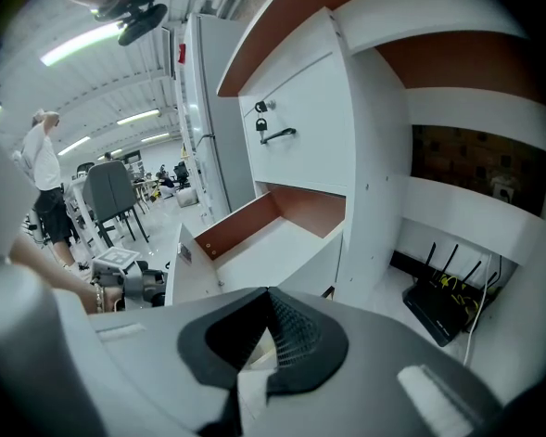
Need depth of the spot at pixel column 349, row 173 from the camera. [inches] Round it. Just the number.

6

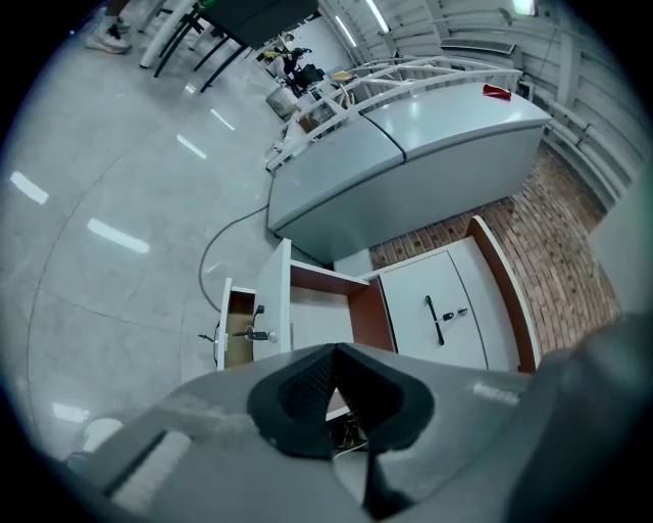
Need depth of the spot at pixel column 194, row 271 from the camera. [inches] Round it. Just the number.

14

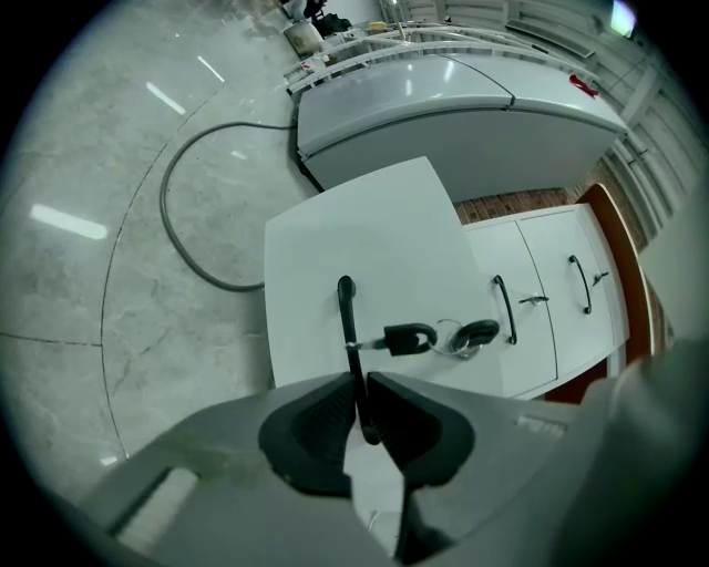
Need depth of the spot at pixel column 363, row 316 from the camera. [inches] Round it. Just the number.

5

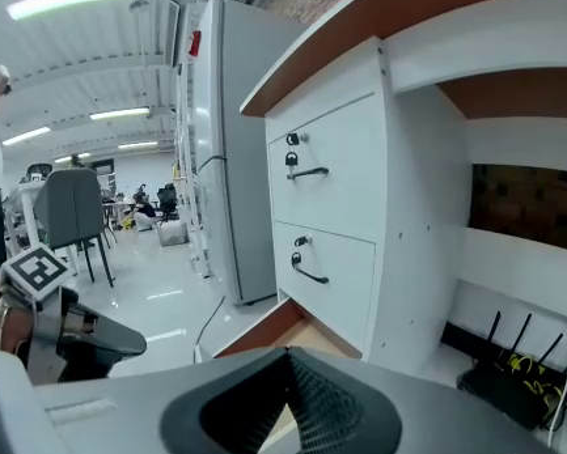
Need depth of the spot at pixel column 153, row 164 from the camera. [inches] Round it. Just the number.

161

